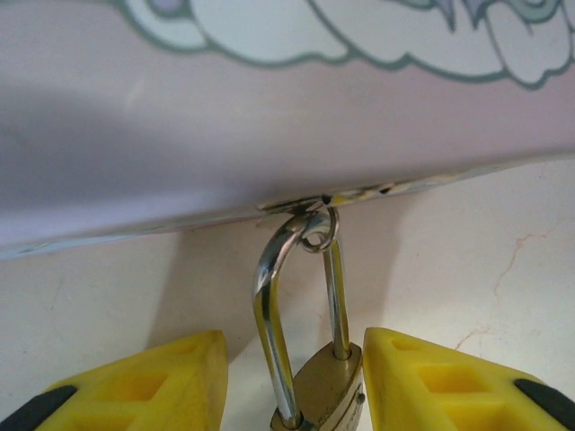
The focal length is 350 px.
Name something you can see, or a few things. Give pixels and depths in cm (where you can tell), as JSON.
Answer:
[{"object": "pastel cartoon box", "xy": [269, 108]}, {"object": "small brass padlock", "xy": [328, 395], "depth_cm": 7.9}]

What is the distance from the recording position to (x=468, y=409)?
0.058 m

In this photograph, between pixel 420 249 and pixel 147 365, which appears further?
pixel 420 249

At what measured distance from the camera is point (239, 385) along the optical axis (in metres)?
0.097

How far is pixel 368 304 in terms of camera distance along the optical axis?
0.119 meters

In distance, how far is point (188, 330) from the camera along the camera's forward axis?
93mm

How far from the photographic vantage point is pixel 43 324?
7.9cm

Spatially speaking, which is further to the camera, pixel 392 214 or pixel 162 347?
pixel 392 214

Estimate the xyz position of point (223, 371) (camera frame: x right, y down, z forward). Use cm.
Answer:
(-1.7, 4.1, 9.1)

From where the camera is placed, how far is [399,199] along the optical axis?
0.429 feet

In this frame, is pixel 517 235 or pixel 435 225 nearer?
pixel 435 225

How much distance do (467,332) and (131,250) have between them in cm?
12.6

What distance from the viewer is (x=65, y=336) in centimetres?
8.0

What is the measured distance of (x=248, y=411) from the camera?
9.7 cm

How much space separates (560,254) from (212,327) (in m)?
0.174

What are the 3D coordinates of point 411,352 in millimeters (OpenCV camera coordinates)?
(26, 29, 75)

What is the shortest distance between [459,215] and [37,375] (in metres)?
0.147
